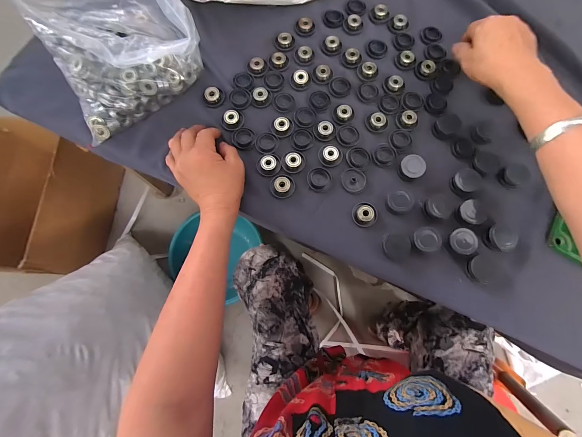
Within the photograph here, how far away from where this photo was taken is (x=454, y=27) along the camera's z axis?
1.514ft

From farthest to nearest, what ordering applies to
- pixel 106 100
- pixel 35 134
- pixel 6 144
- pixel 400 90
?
pixel 35 134
pixel 6 144
pixel 400 90
pixel 106 100

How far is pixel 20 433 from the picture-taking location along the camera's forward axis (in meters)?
0.37

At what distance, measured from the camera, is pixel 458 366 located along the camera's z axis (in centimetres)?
41.8

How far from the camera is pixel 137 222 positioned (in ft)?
2.85

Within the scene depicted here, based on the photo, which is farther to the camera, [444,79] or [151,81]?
[444,79]

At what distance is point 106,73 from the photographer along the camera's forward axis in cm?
38.6

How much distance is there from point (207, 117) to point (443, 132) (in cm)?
34.4

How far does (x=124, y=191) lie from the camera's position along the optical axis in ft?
2.91

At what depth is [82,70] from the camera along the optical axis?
37.6cm

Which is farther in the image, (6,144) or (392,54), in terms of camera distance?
(6,144)

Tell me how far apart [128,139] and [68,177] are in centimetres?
42.7

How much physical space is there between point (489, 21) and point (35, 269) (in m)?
0.95

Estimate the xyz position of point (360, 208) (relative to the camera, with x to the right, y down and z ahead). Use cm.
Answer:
(9.3, -1.3, 37.9)

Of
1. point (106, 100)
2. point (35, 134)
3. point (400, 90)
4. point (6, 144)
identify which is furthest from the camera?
point (35, 134)

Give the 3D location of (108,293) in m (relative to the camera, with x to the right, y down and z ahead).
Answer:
(-0.364, 0.149, 0.567)

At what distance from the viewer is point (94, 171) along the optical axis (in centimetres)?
77.8

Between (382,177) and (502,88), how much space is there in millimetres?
165

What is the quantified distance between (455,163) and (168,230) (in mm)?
828

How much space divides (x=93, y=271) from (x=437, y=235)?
664 mm

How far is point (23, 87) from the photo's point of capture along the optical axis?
0.43 meters

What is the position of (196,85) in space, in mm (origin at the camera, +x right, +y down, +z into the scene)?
(-143, -201, 431)
